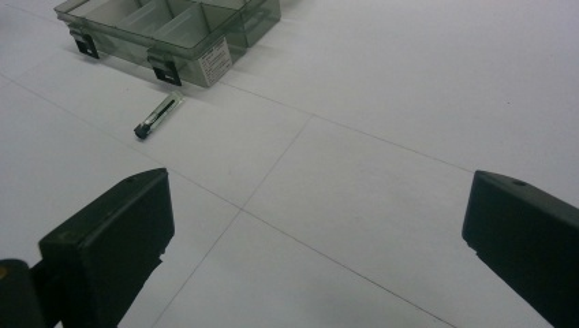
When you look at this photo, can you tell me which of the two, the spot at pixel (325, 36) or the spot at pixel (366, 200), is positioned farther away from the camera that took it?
the spot at pixel (325, 36)
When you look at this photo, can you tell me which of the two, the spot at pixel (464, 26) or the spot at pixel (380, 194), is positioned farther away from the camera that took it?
the spot at pixel (464, 26)
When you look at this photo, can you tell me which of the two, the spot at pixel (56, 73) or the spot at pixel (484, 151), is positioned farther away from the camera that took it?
the spot at pixel (56, 73)
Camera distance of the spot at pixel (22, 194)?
0.216 m
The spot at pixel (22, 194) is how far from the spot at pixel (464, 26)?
0.399 m
